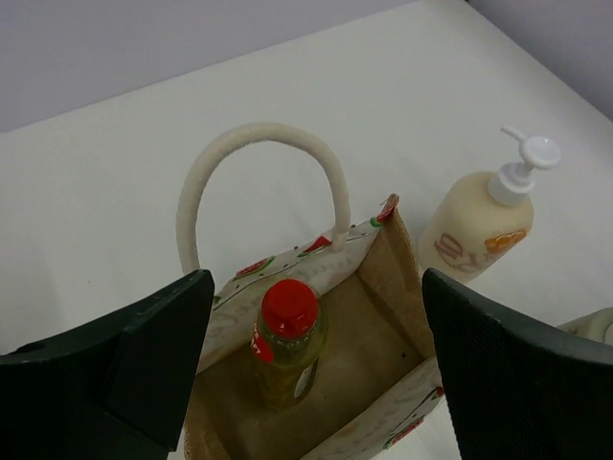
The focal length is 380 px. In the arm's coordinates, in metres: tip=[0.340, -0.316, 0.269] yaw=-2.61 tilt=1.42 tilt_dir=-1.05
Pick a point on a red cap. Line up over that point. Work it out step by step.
Red cap: pixel (290, 302)
Going straight down, the gripper lands at: (308, 318)
Offset right in the image ~ -0.009 m
Offset up in the image ~ 0.006 m
Image right, in the arm's axes = (cos(yaw), sin(yaw)) = (cos(-2.61), sin(-2.61)) = (-0.862, -0.507)
Image up, in the arm's axes = (-sin(yaw), cos(yaw)) = (0.507, -0.862)
Move = offset right * image right + offset up * image up = -0.009 * (-0.862, -0.507) + 0.006 * (0.507, -0.862) = (0.011, -0.001) m
Target = tip + move = (0.340, -0.316) + (0.011, -0.001) = (0.351, -0.317) m
Length of the move = sqrt(0.011**2 + (-0.001)**2) = 0.011 m
Lined up before moving (within 0.02 m)? 0.011 < 0.02, so yes
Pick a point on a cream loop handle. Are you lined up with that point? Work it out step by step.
Cream loop handle: pixel (241, 136)
Going straight down, the gripper lands at: (308, 318)
Offset right in the image ~ -0.035 m
Offset up in the image ~ 0.066 m
Image right, in the arm's axes = (cos(yaw), sin(yaw)) = (cos(-2.61), sin(-2.61)) = (-0.862, -0.507)
Image up, in the arm's axes = (-sin(yaw), cos(yaw)) = (0.507, -0.862)
Move = offset right * image right + offset up * image up = -0.035 * (-0.862, -0.507) + 0.066 * (0.507, -0.862) = (0.064, -0.039) m
Target = tip + move = (0.340, -0.316) + (0.064, -0.039) = (0.404, -0.355) m
Length of the move = sqrt(0.064**2 + (-0.039)**2) = 0.075 m
Lined up (within 0.02 m)? 0.075 >= 0.02, so no
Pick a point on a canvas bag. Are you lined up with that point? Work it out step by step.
Canvas bag: pixel (375, 390)
Going straight down, the gripper lands at: (308, 318)
Offset right in the image ~ 0.073 m
Offset up in the image ~ -0.007 m
Image right, in the arm's axes = (cos(yaw), sin(yaw)) = (cos(-2.61), sin(-2.61)) = (-0.862, -0.507)
Image up, in the arm's axes = (-sin(yaw), cos(yaw)) = (0.507, -0.862)
Move = offset right * image right + offset up * image up = 0.073 * (-0.862, -0.507) + (-0.007) * (0.507, -0.862) = (-0.066, -0.031) m
Target = tip + move = (0.340, -0.316) + (-0.066, -0.031) = (0.274, -0.347) m
Length of the move = sqrt((-0.066)**2 + (-0.031)**2) = 0.073 m
Lined up (within 0.02 m)? 0.073 >= 0.02, so no
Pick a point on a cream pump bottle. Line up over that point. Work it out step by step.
Cream pump bottle: pixel (484, 216)
Going straight down, the gripper lands at: (308, 318)
Offset right in the image ~ 0.149 m
Offset up in the image ~ 0.113 m
Image right, in the arm's axes = (cos(yaw), sin(yaw)) = (cos(-2.61), sin(-2.61)) = (-0.862, -0.507)
Image up, in the arm's axes = (-sin(yaw), cos(yaw)) = (0.507, -0.862)
Move = offset right * image right + offset up * image up = 0.149 * (-0.862, -0.507) + 0.113 * (0.507, -0.862) = (-0.071, -0.173) m
Target = tip + move = (0.340, -0.316) + (-0.071, -0.173) = (0.269, -0.489) m
Length of the move = sqrt((-0.071)**2 + (-0.173)**2) = 0.187 m
Lined up before moving (within 0.02 m)? 0.187 >= 0.02, so no
